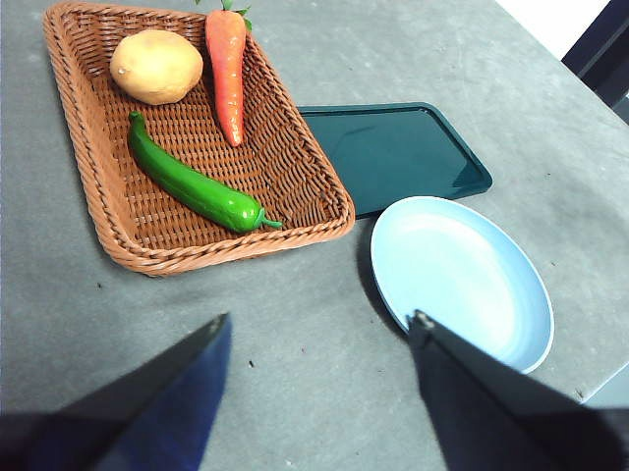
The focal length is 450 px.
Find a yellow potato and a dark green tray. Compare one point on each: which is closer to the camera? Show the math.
Yellow potato: at (157, 67), depth ≈ 39.0 cm
Dark green tray: at (393, 152), depth ≈ 54.7 cm
Depths: 39.0 < 54.7
Closer: yellow potato
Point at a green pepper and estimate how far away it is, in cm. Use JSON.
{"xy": [197, 186], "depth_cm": 35.6}
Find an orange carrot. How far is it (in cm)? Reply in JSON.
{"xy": [226, 74], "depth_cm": 43.5}
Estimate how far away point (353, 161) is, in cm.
50.8
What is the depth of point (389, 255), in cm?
44.5
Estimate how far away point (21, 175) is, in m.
0.351
